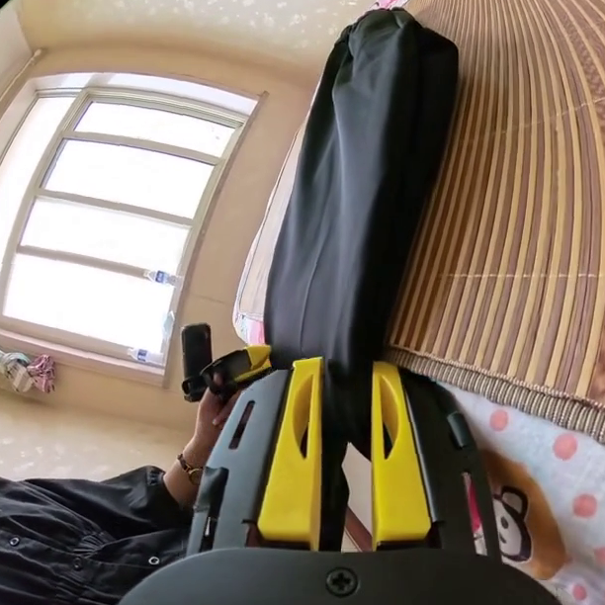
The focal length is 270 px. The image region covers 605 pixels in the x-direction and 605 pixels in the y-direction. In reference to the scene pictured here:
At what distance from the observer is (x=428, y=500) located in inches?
2.01

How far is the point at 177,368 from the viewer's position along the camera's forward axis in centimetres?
146.6

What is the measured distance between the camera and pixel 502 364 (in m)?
0.080

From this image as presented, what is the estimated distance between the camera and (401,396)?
0.088m

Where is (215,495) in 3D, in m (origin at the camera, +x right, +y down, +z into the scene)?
(-0.025, 0.049, 0.060)

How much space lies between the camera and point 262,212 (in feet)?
5.083

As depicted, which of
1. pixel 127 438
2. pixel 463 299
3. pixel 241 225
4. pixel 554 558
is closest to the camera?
pixel 554 558

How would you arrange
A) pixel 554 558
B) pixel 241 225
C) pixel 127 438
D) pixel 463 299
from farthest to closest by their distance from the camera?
pixel 241 225, pixel 127 438, pixel 463 299, pixel 554 558

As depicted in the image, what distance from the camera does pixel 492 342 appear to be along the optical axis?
0.286 ft

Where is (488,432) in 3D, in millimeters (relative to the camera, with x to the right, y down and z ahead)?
(68, 44, 77)

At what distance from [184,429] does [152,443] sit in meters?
0.268

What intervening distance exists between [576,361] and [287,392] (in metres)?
0.098

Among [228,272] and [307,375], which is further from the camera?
[228,272]

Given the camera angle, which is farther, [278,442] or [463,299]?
[463,299]

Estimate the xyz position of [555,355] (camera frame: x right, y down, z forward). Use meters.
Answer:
(0.079, 0.012, 0.062)

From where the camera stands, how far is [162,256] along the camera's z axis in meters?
1.604

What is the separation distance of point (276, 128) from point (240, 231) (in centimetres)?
70.5

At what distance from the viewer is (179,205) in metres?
1.651

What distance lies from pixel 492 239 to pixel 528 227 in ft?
0.058

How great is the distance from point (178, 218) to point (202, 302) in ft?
1.866

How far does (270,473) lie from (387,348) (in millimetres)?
99

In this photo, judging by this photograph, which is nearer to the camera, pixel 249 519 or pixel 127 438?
pixel 249 519

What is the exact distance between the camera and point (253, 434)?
77 millimetres
